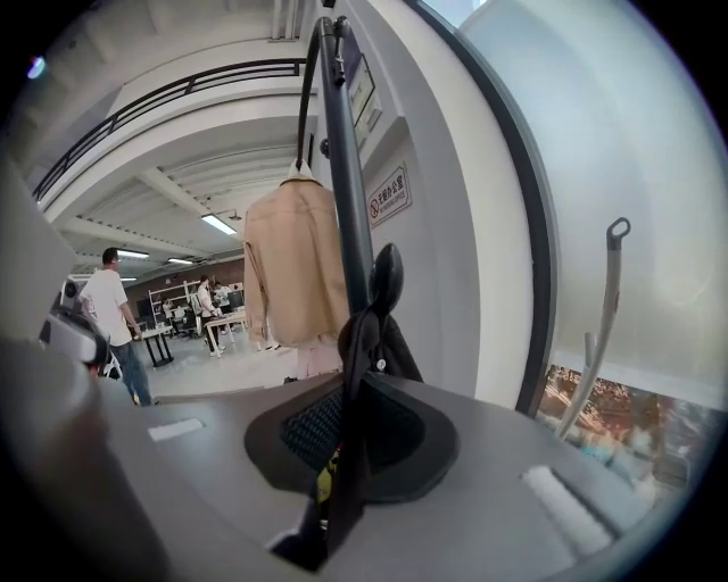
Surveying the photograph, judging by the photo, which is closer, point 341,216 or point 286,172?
point 341,216

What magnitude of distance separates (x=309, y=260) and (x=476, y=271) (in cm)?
63.0

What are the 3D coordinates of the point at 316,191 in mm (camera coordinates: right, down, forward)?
(-199, -435, 696)

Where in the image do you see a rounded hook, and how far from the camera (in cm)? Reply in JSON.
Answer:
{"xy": [386, 279], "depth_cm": 10.3}

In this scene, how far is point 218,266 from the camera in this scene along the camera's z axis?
4477 millimetres

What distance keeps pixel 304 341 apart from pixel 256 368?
2527 mm

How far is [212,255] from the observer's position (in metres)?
4.326

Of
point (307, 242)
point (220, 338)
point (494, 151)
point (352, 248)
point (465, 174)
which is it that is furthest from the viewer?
point (220, 338)

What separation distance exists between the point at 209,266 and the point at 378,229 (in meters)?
6.155

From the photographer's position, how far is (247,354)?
3.075m

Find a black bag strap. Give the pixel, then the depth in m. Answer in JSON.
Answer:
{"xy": [347, 432], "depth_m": 0.095}

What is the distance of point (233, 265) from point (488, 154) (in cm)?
612.1

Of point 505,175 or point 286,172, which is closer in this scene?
point 505,175

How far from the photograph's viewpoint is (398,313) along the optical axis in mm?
556

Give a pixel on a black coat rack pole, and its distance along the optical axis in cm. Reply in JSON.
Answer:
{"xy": [342, 172], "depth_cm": 12.3}

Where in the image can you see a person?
(113, 314)

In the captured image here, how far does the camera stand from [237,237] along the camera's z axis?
12.432 ft

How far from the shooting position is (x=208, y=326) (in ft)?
9.420

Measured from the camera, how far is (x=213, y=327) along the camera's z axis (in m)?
3.125

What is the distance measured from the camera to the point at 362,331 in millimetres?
104

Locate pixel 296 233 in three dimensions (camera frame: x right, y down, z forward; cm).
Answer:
(-27.7, -23.6, 68.9)
